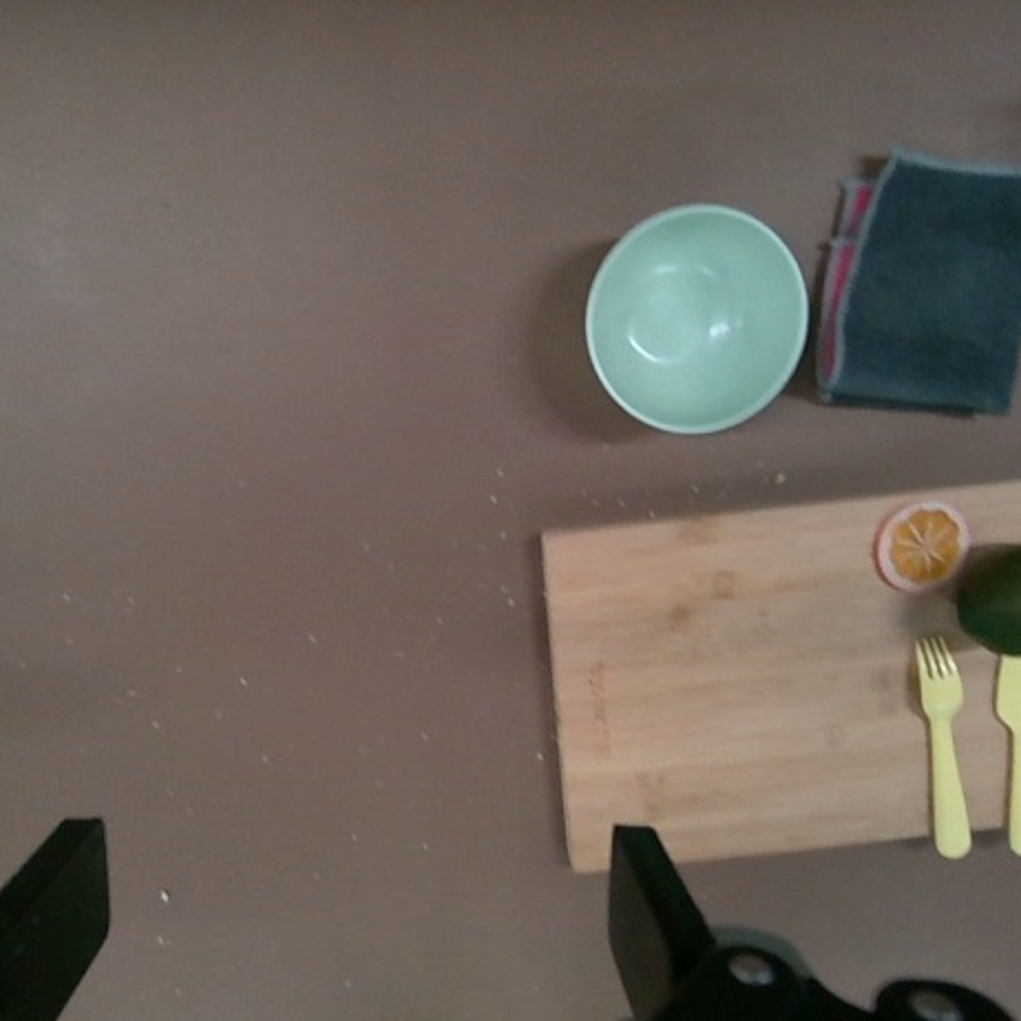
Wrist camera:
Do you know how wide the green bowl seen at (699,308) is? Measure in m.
0.117 m wide.
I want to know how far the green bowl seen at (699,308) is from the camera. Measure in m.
It's about 0.496 m away.
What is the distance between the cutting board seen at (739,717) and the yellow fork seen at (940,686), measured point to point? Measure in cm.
Close to 12.5 cm.
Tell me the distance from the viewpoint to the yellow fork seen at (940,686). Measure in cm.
I'd estimate 53.5 cm.
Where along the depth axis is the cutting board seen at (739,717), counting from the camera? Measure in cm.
It's roughly 55.1 cm from the lens.
